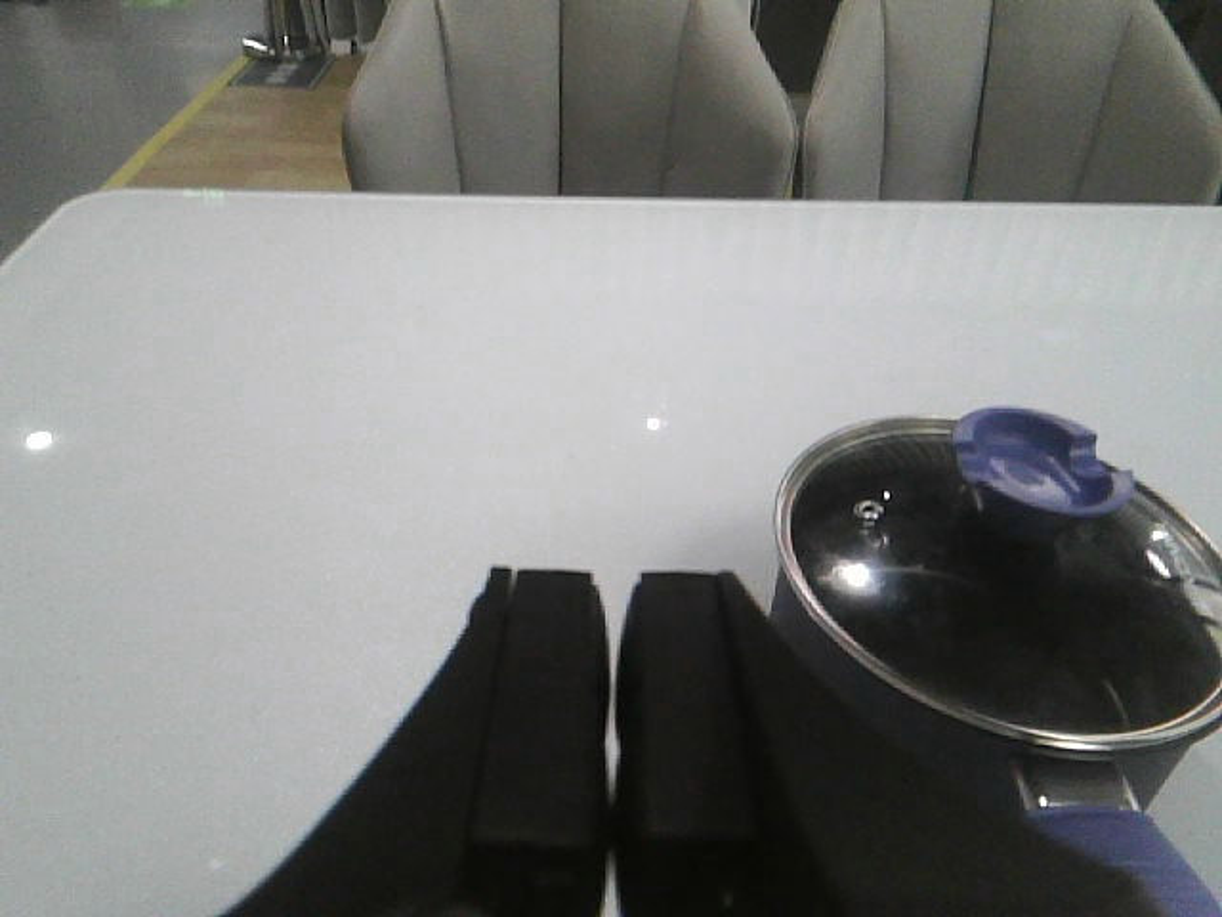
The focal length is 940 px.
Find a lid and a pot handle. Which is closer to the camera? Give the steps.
Lid: at (1020, 587), depth ~ 33.7 cm
Pot handle: at (1121, 839), depth ~ 27.9 cm
Comparison: 27.9 < 33.7
Closer: pot handle
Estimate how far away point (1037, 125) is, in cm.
111.4
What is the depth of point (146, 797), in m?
0.367
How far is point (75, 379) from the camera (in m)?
0.596
